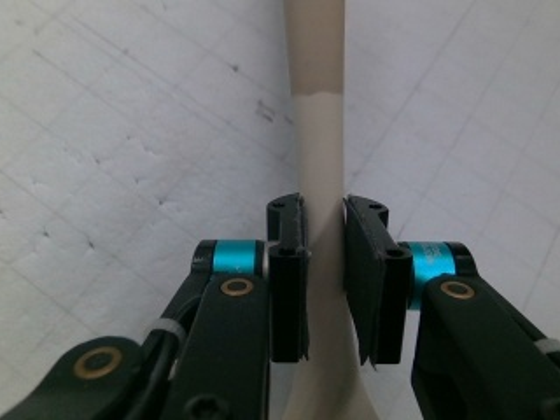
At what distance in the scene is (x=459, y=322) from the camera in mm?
60

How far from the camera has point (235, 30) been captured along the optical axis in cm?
14.7

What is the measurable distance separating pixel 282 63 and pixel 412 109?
0.052 m

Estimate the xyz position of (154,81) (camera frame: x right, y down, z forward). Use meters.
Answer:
(-0.045, -0.047, 0.138)

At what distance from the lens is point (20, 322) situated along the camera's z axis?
11.2 centimetres

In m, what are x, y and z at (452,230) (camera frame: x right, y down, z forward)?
(0.061, 0.007, 0.132)

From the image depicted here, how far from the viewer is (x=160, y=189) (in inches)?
4.99

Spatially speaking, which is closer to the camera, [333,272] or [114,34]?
[333,272]

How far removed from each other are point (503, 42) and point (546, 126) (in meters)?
0.041

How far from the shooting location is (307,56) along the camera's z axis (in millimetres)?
95

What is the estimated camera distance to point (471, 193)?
0.136m

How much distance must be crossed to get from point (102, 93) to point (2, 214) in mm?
51

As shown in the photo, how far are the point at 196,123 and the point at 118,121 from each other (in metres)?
0.027

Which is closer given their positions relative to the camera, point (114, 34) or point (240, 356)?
point (240, 356)

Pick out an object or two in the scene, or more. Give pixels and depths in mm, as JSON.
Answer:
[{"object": "handle", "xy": [319, 139], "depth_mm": 92}]

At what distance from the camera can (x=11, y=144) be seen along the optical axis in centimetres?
12.7

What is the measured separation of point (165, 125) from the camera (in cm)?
13.3

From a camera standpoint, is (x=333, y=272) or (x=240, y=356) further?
(x=333, y=272)
